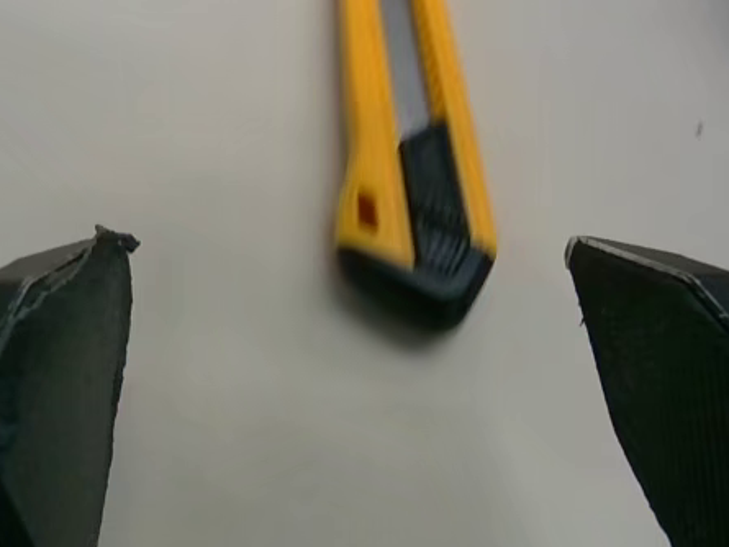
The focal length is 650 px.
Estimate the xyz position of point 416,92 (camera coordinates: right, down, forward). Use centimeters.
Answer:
(1.3, -4.5, 16.3)

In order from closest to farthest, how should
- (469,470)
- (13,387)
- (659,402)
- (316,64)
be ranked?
1. (13,387)
2. (659,402)
3. (469,470)
4. (316,64)

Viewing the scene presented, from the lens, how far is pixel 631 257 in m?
0.086

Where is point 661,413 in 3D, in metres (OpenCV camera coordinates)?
(0.035, 0.017, 0.079)

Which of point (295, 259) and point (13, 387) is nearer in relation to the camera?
point (13, 387)

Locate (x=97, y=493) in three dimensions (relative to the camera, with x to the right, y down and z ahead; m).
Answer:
(-0.032, 0.027, 0.075)

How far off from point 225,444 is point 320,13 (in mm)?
119

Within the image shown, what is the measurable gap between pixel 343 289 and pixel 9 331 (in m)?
0.084

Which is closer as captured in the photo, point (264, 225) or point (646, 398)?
point (646, 398)

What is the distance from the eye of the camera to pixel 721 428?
2.70 inches

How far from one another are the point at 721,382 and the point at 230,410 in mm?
82

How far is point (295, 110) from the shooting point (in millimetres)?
158

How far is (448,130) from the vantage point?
15.3cm

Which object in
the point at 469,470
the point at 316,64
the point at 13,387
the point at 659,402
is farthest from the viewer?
the point at 316,64

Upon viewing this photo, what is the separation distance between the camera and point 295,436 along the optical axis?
0.120 m

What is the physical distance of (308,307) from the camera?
13.4cm

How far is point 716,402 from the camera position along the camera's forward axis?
6.9cm

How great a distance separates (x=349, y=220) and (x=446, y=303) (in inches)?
1.09

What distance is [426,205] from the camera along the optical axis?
0.143 meters

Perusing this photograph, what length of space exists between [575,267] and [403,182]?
55mm

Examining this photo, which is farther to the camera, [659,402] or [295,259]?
[295,259]

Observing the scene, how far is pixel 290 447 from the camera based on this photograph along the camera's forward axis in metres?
0.119
